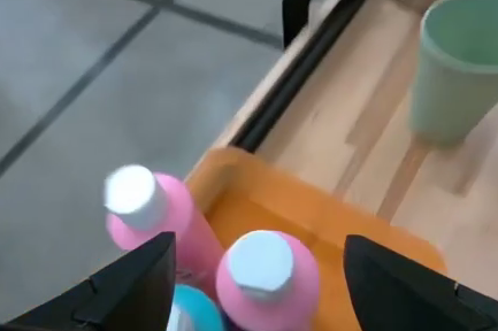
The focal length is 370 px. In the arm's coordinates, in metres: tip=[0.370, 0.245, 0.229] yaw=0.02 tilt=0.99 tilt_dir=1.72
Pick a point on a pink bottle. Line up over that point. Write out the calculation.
Pink bottle: at (268, 289)
Going straight down, the gripper lands at: (281, 323)
Gap right in the picture ≈ -0.003 m
Gap up in the picture ≈ 0.007 m
Picture right, in the arm's axes = (cos(yaw), sin(yaw)) = (cos(0.02), sin(0.02)) = (1.000, 0.020)
Picture up, in the arm's axes = (-sin(yaw), cos(yaw)) = (-0.020, 1.000)
Move = gap right × picture right + gap up × picture up = -0.003 × (1.000, 0.020) + 0.007 × (-0.020, 1.000) = (-0.003, 0.007) m
New position = tip + move = (0.370, 0.245) + (-0.003, 0.007) = (0.367, 0.252) m
Length of the move = √((-0.003)² + 0.007²) = 0.008 m
Lined up already (within 0.02 m)? 0.008 < 0.02, so yes
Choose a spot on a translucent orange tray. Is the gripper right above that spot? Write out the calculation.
Translucent orange tray: at (251, 197)
Going straight down, the gripper lands at: (281, 323)
Gap right in the picture ≈ -0.025 m
Gap up in the picture ≈ 0.150 m
Picture right, in the arm's axes = (cos(yaw), sin(yaw)) = (cos(0.02), sin(0.02)) = (1.000, 0.020)
Picture up, in the arm's axes = (-sin(yaw), cos(yaw)) = (-0.020, 1.000)
Move = gap right × picture right + gap up × picture up = -0.025 × (1.000, 0.020) + 0.150 × (-0.020, 1.000) = (-0.028, 0.149) m
New position = tip + move = (0.370, 0.245) + (-0.028, 0.149) = (0.342, 0.394) m
Length of the move = √((-0.028)² + 0.149²) = 0.152 m
Lined up (within 0.02 m)? 0.152 ≥ 0.02, so no
